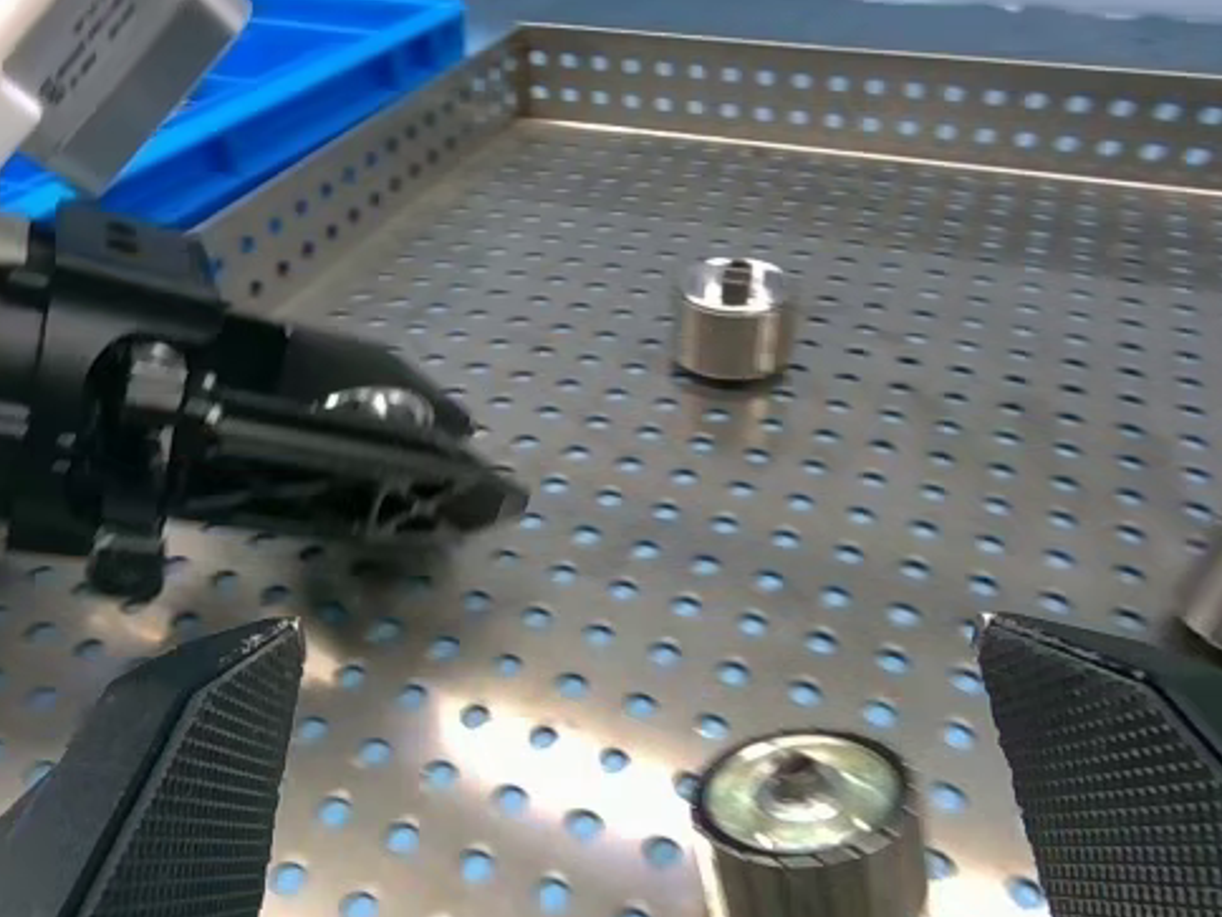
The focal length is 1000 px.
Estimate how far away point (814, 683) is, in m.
0.212
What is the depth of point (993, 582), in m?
0.234
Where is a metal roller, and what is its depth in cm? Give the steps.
Location: (811, 870)
Edges: (698, 862), (921, 837)
Span in pixels = √((921 - 698)² + (862 - 837)²) = 224 px
Real span ≈ 3.4 cm
Depth = focal length × real span / span in pixels = 1000 × 3.4 / 224 = 15.2 cm
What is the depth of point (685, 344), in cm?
29.7
